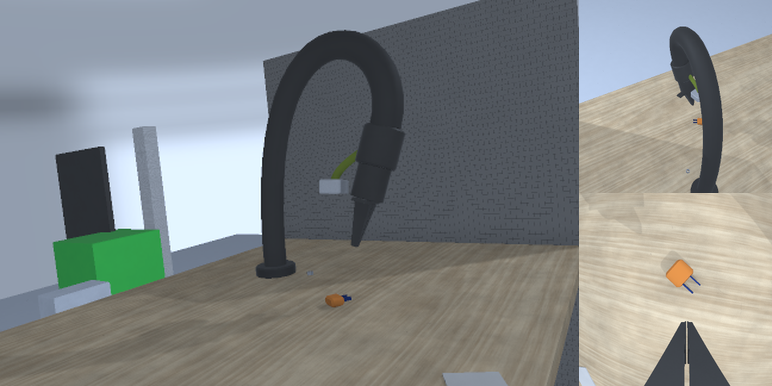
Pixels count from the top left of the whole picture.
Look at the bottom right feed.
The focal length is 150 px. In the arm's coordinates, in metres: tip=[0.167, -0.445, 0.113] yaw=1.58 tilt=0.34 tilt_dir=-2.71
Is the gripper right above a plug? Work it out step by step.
Plug: pixel (680, 274)
Where the gripper would land: (697, 302)
Offset right in the image ≈ -0.019 m
Offset up in the image ≈ 0.034 m
Image right, in the arm's axes = (cos(yaw), sin(yaw)) = (cos(1.58), sin(1.58)) = (-0.009, 1.000)
Image up, in the arm's axes = (-sin(yaw), cos(yaw)) = (-1.000, -0.009)
Move = offset right × image right + offset up × image up = -0.019 × (-0.009, 1.000) + 0.034 × (-1.000, -0.009) = (-0.034, -0.019) m
New position = tip + move = (0.167, -0.445) + (-0.034, -0.019) = (0.133, -0.464) m
Length of the move = √((-0.034)² + (-0.019)²) = 0.039 m
Lined up (within 0.02 m)? 0.039 ≥ 0.02, so no
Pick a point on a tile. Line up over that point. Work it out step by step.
Tile: pixel (584, 376)
Where the gripper would land: (697, 302)
Offset right in the image ≈ -0.237 m
Offset up in the image ≈ -0.188 m
Image right, in the arm's axes = (cos(yaw), sin(yaw)) = (cos(1.58), sin(1.58)) = (-0.009, 1.000)
Image up, in the arm's axes = (-sin(yaw), cos(yaw)) = (-1.000, -0.009)
Move = offset right × image right + offset up × image up = -0.237 × (-0.009, 1.000) + (-0.188) × (-1.000, -0.009) = (0.190, -0.235) m
New position = tip + move = (0.167, -0.445) + (0.190, -0.235) = (0.357, -0.680) m
Length of the move = √(0.190² + (-0.235)²) = 0.302 m
Lined up to begin with (within 0.02 m)? 0.302 ≥ 0.02, so no
